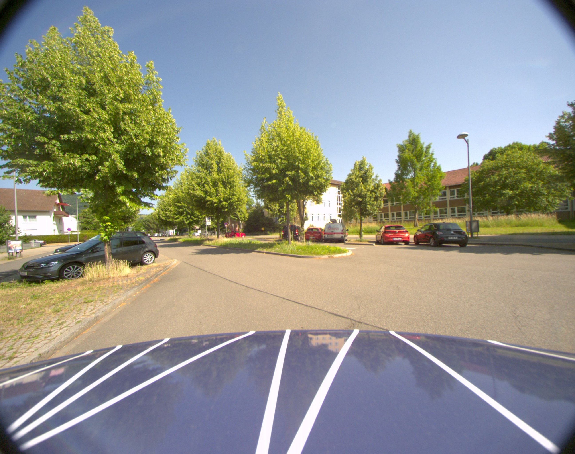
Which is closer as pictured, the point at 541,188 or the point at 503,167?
the point at 541,188

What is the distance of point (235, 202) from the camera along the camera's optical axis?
18.5 meters

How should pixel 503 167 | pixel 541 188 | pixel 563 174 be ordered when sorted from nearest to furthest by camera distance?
pixel 563 174 → pixel 541 188 → pixel 503 167

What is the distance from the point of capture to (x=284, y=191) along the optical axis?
414 inches

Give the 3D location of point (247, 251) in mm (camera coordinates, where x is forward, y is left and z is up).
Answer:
(12638, 2563, -1395)

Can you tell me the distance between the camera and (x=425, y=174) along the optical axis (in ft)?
90.8

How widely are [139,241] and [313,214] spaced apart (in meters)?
41.8

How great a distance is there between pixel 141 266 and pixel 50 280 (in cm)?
284

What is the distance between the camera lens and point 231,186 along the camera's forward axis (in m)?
18.6

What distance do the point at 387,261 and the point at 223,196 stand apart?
14.3 meters

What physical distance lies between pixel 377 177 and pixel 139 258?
54.0 ft

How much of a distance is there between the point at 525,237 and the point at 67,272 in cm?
2582

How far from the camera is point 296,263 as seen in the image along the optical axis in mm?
8517

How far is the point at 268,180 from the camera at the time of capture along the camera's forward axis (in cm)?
1065

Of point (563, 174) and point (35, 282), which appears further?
point (563, 174)

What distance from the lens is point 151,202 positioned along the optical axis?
6614mm

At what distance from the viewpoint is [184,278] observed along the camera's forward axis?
281 inches

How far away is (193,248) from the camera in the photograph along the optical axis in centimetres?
1788

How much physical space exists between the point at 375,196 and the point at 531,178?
69.6 feet

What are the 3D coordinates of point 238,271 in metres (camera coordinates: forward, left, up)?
(7.68, 1.90, -1.60)

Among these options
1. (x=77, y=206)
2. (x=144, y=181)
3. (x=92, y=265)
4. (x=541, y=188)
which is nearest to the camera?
(x=77, y=206)

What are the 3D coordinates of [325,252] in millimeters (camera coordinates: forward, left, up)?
(9622, -1777, -1096)

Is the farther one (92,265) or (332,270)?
(92,265)
